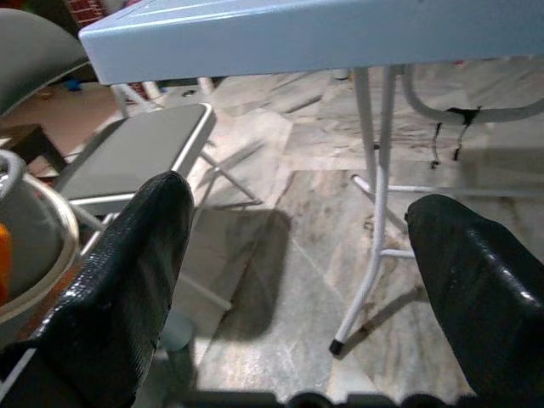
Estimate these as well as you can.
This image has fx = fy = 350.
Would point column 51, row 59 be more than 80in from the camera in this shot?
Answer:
No
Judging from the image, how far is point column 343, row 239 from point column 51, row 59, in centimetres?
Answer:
93.7cm
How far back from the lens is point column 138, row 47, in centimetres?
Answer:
27.9cm
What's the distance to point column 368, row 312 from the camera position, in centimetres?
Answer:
86.9cm
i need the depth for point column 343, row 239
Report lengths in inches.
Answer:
41.4in
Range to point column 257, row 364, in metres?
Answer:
0.844m
